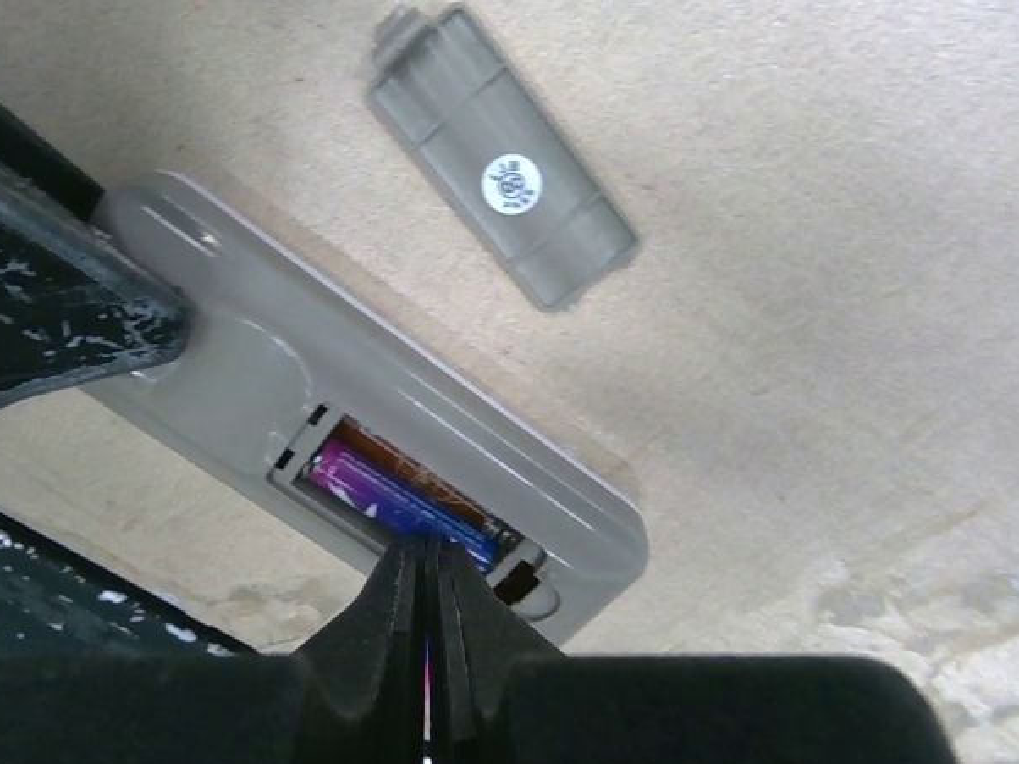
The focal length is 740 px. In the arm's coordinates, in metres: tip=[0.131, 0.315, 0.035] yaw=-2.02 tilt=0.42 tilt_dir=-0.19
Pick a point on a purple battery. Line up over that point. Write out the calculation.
Purple battery: at (342, 470)
Spot straight below the gripper: (432, 532)
Error right in the picture ≈ -0.019 m
Error up in the picture ≈ 0.013 m
Picture right, in the arm's axes = (cos(yaw), sin(yaw)) = (cos(-2.02), sin(-2.02)) = (-0.434, -0.901)
Picture up, in the arm's axes = (-sin(yaw), cos(yaw)) = (0.901, -0.434)
Move = error right · picture right + error up · picture up = -0.019 · (-0.434, -0.901) + 0.013 · (0.901, -0.434) = (0.020, 0.011) m
New position = tip + move = (0.131, 0.315) + (0.020, 0.011) = (0.151, 0.326) m
Length of the move = √(0.020² + 0.011²) = 0.023 m
Lined up to begin with (within 0.02 m)? 0.023 ≥ 0.02, so no
